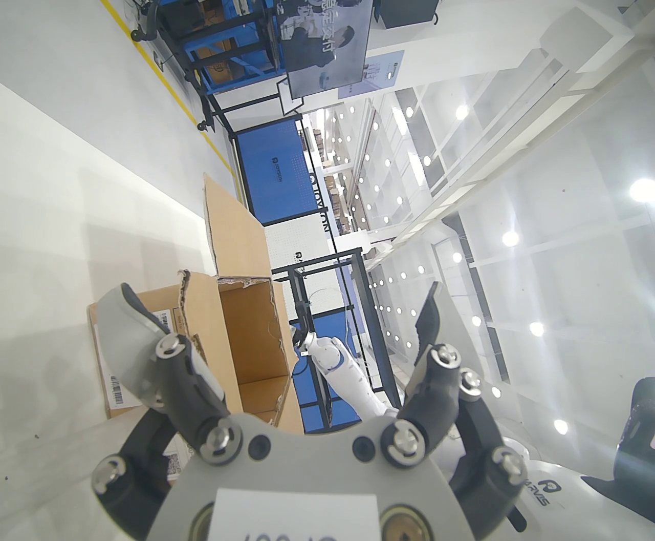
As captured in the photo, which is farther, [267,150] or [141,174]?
[267,150]

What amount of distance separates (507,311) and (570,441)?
243.7 cm

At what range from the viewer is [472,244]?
5281 millimetres

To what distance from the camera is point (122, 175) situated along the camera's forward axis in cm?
37.6

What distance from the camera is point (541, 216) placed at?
3.998 meters

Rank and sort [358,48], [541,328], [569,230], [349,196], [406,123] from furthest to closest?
[349,196] > [406,123] > [541,328] > [569,230] > [358,48]

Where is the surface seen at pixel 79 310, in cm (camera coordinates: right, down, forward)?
(-26.3, 3.9, 26.1)

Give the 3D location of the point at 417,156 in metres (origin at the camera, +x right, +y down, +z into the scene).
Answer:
(2.424, -2.756, 5.600)

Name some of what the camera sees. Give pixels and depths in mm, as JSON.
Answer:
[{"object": "box", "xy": [246, 333], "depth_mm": 586}]

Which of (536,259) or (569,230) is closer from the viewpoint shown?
(569,230)

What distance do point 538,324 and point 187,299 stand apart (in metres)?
5.792

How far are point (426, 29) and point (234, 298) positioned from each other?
4.275m

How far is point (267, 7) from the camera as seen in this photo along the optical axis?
1867 mm

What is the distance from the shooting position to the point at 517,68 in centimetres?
362.5

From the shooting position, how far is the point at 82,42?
1091mm

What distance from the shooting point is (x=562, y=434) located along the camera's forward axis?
154.28 inches

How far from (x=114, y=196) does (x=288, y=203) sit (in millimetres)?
3368

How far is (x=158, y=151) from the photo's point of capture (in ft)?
5.479
